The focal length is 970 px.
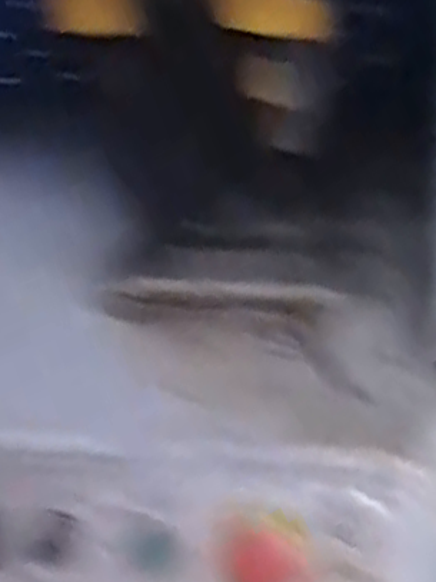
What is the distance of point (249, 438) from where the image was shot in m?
0.639

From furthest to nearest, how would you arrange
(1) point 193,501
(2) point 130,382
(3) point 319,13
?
(2) point 130,382, (1) point 193,501, (3) point 319,13

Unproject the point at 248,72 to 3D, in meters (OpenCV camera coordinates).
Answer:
(0.019, -0.137, 0.605)

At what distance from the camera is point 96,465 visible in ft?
2.072

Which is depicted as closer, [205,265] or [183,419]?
[183,419]

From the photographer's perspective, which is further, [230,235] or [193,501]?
[230,235]

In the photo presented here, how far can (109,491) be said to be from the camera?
0.624 m

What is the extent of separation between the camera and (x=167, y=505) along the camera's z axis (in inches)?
24.29

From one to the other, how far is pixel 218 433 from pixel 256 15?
0.270 m

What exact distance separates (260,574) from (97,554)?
10.3cm

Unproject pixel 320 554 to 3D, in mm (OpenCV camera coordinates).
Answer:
(62, 159, 596)

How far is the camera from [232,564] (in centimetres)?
60.3

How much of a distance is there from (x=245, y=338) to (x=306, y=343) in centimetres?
4.6

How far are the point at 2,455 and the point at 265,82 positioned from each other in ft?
0.964

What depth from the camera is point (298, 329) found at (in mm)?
678

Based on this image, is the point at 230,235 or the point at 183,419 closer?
the point at 183,419

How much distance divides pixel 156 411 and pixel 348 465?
0.443 ft

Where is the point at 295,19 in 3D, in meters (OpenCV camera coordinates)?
(0.043, -0.152, 0.540)

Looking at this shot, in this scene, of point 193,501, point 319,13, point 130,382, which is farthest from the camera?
point 130,382

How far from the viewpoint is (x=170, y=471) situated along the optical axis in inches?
24.67

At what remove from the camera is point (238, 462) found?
627 millimetres

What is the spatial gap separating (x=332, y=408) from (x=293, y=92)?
0.206 meters

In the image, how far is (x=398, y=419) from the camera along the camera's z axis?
639 mm
